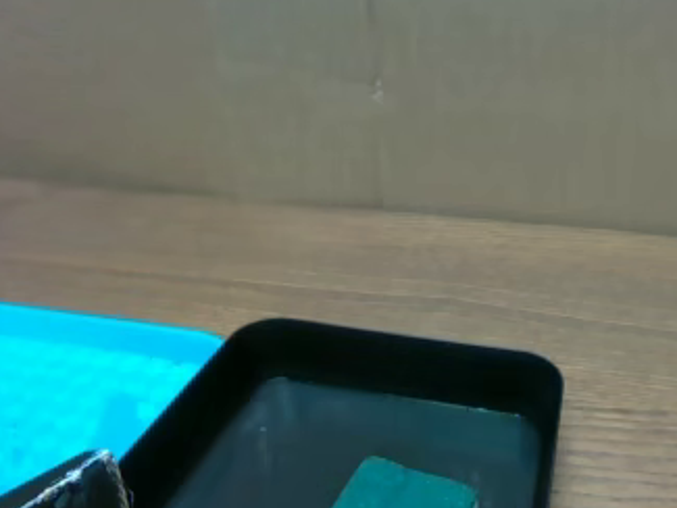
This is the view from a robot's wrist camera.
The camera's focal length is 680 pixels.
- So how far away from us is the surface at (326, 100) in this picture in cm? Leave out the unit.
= 62.8
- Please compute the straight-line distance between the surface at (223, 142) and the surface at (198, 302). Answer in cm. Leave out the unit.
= 22.4
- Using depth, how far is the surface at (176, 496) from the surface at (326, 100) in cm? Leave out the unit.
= 39.2
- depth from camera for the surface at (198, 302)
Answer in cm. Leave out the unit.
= 51.8
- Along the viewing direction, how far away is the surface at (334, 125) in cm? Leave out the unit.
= 63.9
